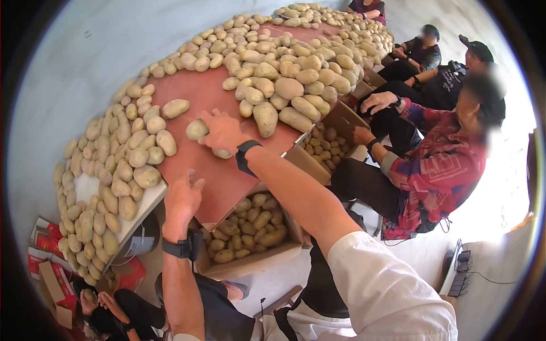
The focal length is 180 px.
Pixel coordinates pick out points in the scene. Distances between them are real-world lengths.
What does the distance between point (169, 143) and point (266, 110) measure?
301 mm

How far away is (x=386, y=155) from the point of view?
1.671 feet

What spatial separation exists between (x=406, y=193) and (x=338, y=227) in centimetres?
49.4

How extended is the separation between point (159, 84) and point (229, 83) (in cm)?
35.2

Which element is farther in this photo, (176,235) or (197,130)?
(197,130)

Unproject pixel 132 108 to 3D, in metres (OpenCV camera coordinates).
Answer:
(-0.519, -0.235, 0.454)

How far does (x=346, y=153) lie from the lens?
98.3 cm

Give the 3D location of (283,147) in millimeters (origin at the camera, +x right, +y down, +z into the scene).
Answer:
(28, -73, 507)

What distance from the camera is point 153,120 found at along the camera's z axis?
41.7 centimetres

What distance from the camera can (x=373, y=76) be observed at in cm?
113.5

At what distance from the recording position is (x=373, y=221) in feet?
2.912

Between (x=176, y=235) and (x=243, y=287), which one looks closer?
(x=176, y=235)

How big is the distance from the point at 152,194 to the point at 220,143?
269 millimetres

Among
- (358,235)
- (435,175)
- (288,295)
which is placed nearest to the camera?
(358,235)

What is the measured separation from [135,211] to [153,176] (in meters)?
0.131

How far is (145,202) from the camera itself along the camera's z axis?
410 millimetres

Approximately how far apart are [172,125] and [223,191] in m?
0.302

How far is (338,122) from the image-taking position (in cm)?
101.7

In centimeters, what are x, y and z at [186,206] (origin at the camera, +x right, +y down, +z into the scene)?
(-16.3, 6.4, 29.6)

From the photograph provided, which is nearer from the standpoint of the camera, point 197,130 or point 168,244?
point 168,244

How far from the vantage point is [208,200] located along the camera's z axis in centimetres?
43.4

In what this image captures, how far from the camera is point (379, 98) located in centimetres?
53.1

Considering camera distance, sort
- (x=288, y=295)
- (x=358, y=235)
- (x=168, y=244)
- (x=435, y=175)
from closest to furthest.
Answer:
1. (x=358, y=235)
2. (x=168, y=244)
3. (x=435, y=175)
4. (x=288, y=295)
